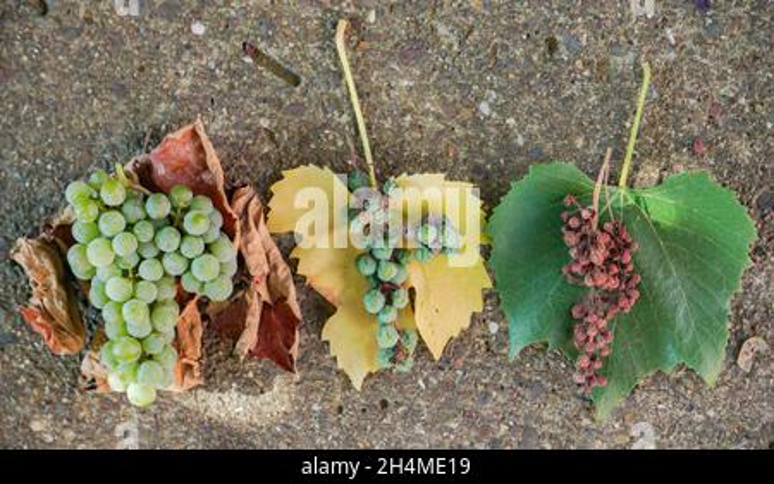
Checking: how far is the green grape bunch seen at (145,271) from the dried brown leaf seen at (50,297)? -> about 7.8 cm
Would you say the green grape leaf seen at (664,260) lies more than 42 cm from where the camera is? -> yes
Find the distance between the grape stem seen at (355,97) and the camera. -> about 92.0 cm
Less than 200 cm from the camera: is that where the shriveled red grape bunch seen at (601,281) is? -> yes
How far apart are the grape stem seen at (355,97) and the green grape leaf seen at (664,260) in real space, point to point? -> about 20.8 cm
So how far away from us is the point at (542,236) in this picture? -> about 92.2 cm
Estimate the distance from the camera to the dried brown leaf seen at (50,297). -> about 90.1 cm
